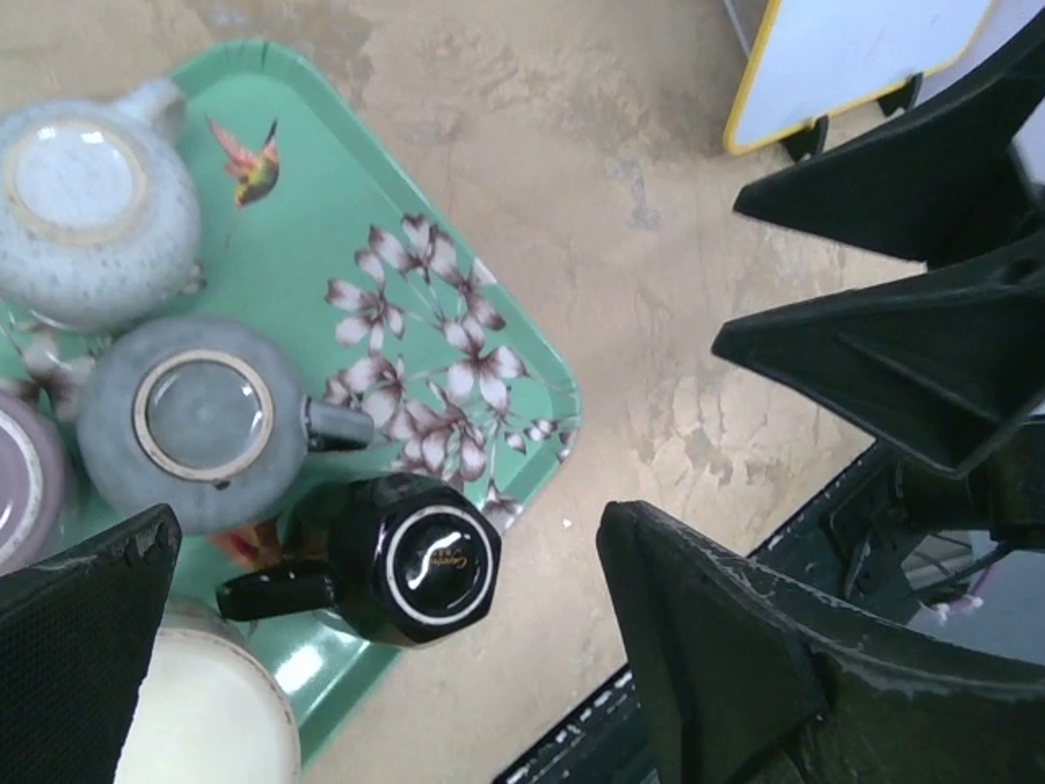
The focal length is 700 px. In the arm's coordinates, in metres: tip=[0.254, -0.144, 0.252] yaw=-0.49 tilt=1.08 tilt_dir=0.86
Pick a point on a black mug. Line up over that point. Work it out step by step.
Black mug: pixel (392, 546)
Where the gripper would land: (245, 533)
Error right in the picture ≈ 0.040 m
Error up in the picture ≈ -0.006 m
Picture right, in the arm's axes = (cos(yaw), sin(yaw)) = (cos(-0.49), sin(-0.49)) = (0.882, -0.471)
Picture up, in the arm's axes = (-sin(yaw), cos(yaw)) = (0.471, 0.882)
Move = error right × picture right + error up × picture up = 0.040 × (0.882, -0.471) + (-0.006) × (0.471, 0.882) = (0.032, -0.024) m
Goal = tip + move = (0.254, -0.144) + (0.032, -0.024) = (0.286, -0.168) m
Length of the move = √(0.032² + (-0.024)²) = 0.040 m
Lined up before moving (within 0.02 m)? 0.040 ≥ 0.02, so no
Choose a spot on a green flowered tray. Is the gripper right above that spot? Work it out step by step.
Green flowered tray: pixel (340, 265)
Where the gripper would land: (245, 533)
Error right in the picture ≈ 0.043 m
Error up in the picture ≈ 0.152 m
Picture right, in the arm's axes = (cos(yaw), sin(yaw)) = (cos(-0.49), sin(-0.49)) = (0.882, -0.471)
Picture up, in the arm's axes = (-sin(yaw), cos(yaw)) = (0.471, 0.882)
Move = error right × picture right + error up × picture up = 0.043 × (0.882, -0.471) + 0.152 × (0.471, 0.882) = (0.110, 0.114) m
Goal = tip + move = (0.254, -0.144) + (0.110, 0.114) = (0.364, -0.030) m
Length of the move = √(0.110² + 0.114²) = 0.158 m
Lined up (within 0.02 m)? 0.158 ≥ 0.02, so no
